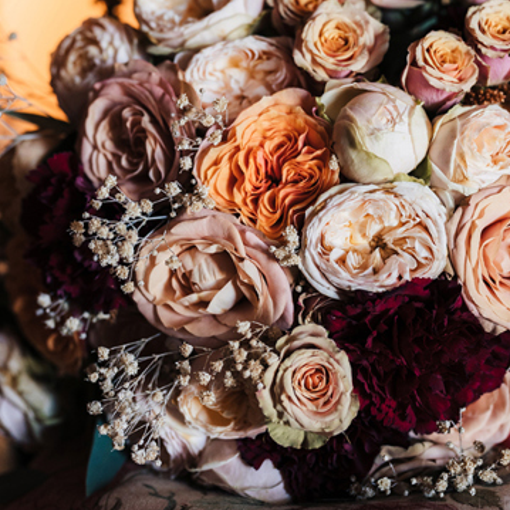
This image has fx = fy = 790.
How wide is the burgundy carnation located at (418, 354), for grasping purposes? Tell me briefly.
Looks like 71 mm.
With the gripper opened to 30 mm, will the orange rose located at (270, 162) fit between the fingers? Answer yes or no.
no
In this image, is the cream rose located at (210, 280) narrower than 200 mm? Answer yes or no.
yes
Estimate the white rose located at (372, 237)'s real width, not how big it looks in the image. Tell me briefly.
I'd estimate 55 mm.
Please tell me the depth of the burgundy carnation located at (418, 354) as seen from the camera. Tell me briefly.
I'd estimate 297 mm.
